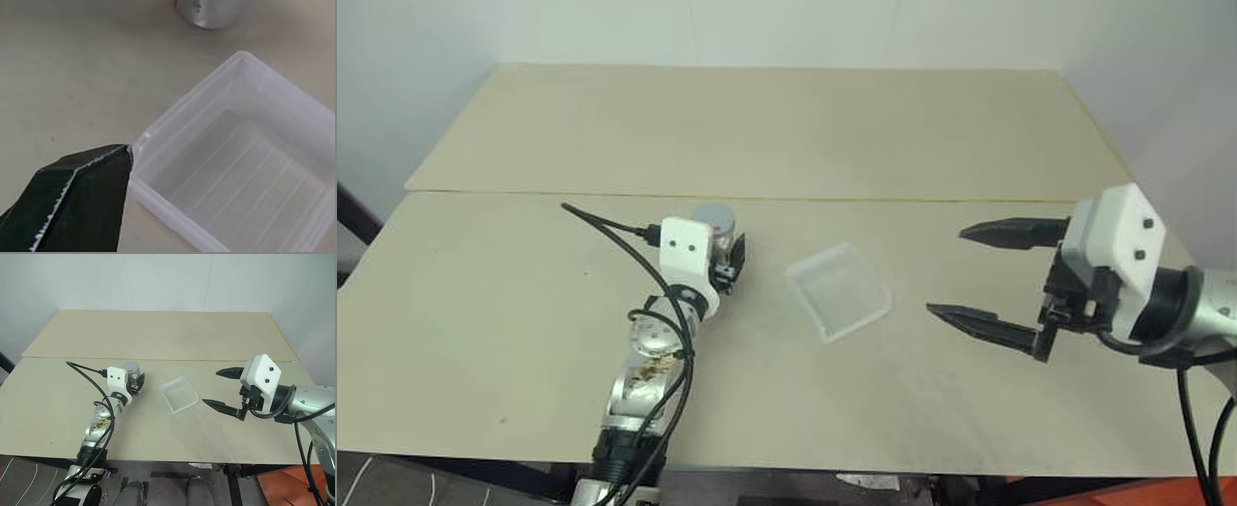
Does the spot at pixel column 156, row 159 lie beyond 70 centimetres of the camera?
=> No
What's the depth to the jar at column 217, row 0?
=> Around 34.4 centimetres
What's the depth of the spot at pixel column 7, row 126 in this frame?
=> Around 29.4 centimetres
